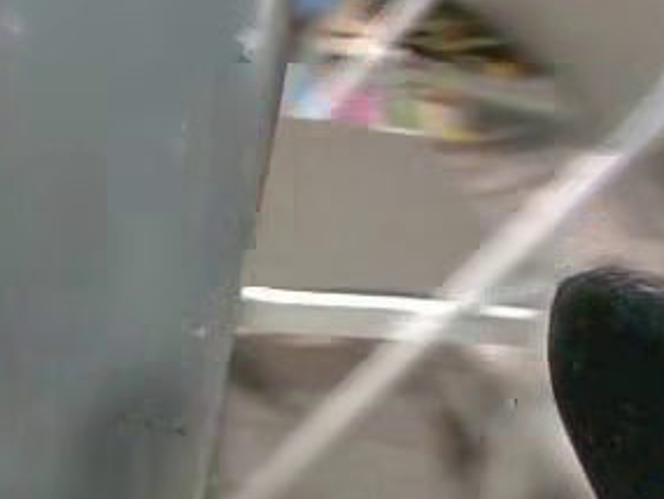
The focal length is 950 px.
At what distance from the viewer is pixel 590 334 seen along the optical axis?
0.100 metres

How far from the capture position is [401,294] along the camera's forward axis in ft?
2.878

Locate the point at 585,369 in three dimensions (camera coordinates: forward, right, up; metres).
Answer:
(0.100, 0.025, -0.012)

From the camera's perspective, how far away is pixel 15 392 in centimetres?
10.3

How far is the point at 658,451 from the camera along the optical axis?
0.087 m

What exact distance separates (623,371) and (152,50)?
0.173 ft

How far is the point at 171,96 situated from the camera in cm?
8.9

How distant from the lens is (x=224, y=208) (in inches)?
4.01

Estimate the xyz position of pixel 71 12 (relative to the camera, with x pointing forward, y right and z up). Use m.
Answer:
(0.086, -0.024, 0.022)

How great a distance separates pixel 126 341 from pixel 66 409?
1.1cm

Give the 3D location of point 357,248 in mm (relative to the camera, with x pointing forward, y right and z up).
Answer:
(911, 21, 0)

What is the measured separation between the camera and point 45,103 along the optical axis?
8.9 cm

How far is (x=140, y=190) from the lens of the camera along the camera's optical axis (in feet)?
0.307

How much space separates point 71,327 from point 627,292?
56 mm

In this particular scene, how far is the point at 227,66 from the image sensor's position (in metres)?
0.090
